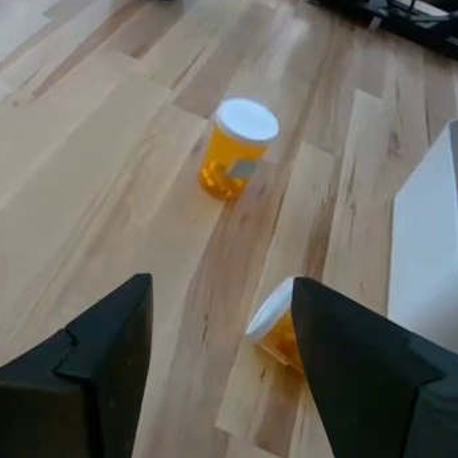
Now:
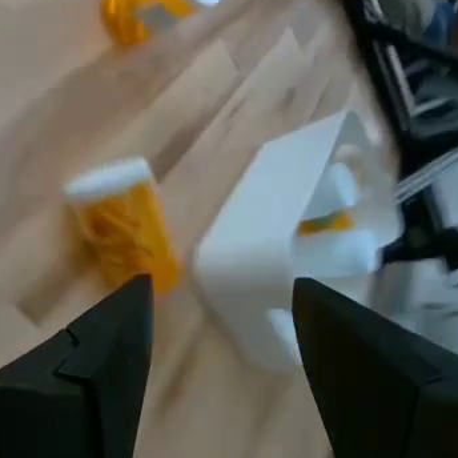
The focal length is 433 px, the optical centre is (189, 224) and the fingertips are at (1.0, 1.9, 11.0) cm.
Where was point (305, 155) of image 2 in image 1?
[435, 185]
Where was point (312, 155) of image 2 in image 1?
[440, 181]
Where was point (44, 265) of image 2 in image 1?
[262, 401]
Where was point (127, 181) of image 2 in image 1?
[286, 301]
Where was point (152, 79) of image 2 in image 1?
[267, 207]
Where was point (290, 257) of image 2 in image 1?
out of view
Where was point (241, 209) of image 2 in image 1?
[406, 265]
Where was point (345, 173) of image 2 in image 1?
out of view
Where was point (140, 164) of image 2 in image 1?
[290, 281]
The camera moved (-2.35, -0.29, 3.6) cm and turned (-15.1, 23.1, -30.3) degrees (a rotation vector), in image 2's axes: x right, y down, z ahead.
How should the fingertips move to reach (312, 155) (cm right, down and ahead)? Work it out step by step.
In image 1: (440, 181)
Lens distortion: small
With the camera's turn undone = (440, 181) rotated by (15.1, -23.1, 30.3) degrees = (269, 157)
Parallax in x = 269 − 312 = -43 px
Pixels from centre = 269 − 189 = 80 px
Depth = (focal length × move right − pixels from centre × move ahead) ÷ parallax = (433 × (-2.35) − 80 × 3.6) ÷ (-43) = (-1017.55 − 288) ÷ (-43) = -1305.55 ÷ (-43) = 30.4 cm
Right of the camera = (x − centre x) × depth ÷ focal length = (312 − 189) × 30.4 ÷ 433 = 8.6 cm
Down from the camera = (y − centre y) × depth ÷ focal length = (155 − 224) × 30.4 ÷ 433 = -4.8 cm
Offset = (right, down, depth) − fingertips = (8.6, -4.8, 30.4) − (1.0, 1.9, 11.0) = (7.6, -6.7, 19.4) cm
Between the fingers? no
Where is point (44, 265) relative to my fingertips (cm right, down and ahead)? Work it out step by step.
In image 1: (262, 401)
Lens distortion: small
With the camera's turn undone = (262, 401) rotated by (15.1, -23.1, 30.3) degrees = (24, 254)
Parallax in x = 24 − 44 = -20 px
Pixels from centre = 24 − 189 = -165 px
Depth = (focal length × move right − pixels from centre × move ahead) ÷ parallax = (433 × (-2.35) − (-165) × 3.6) ÷ (-20) = (-1017.55 − (-594)) ÷ (-20) = -423.55 ÷ (-20) = 21.2 cm
Right of the camera = (x − centre x) × depth ÷ focal length = (44 − 189) × 21.2 ÷ 433 = -7.1 cm
Down from the camera = (y − centre y) × depth ÷ focal length = (265 − 224) × 21.2 ÷ 433 = 2.0 cm
Offset = (right, down, depth) − fingertips = (-7.1, 2.0, 21.2) − (1.0, 1.9, 11.0) = (-8.1, 0.1, 10.2) cm
Between the fingers? no
